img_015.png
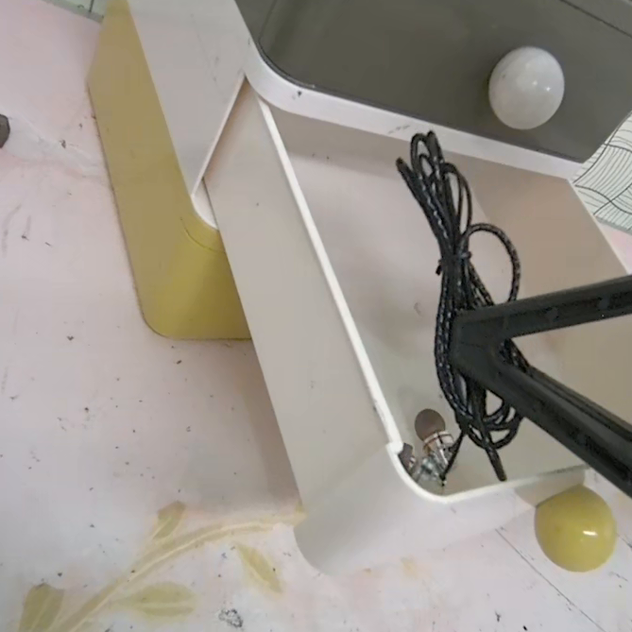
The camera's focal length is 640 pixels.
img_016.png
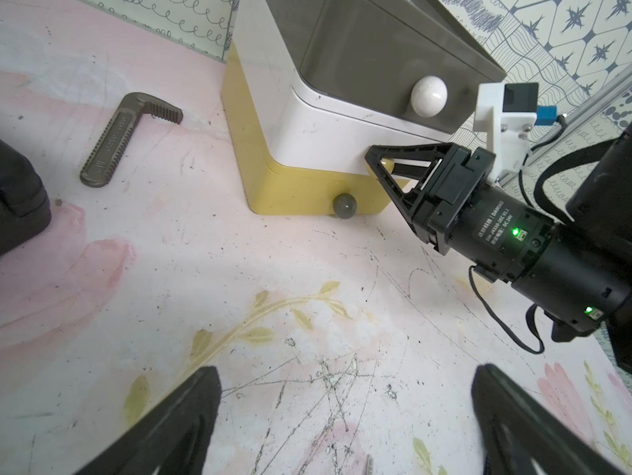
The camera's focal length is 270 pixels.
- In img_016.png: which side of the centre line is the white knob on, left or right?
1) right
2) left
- 1
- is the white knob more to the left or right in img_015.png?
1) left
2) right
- 2
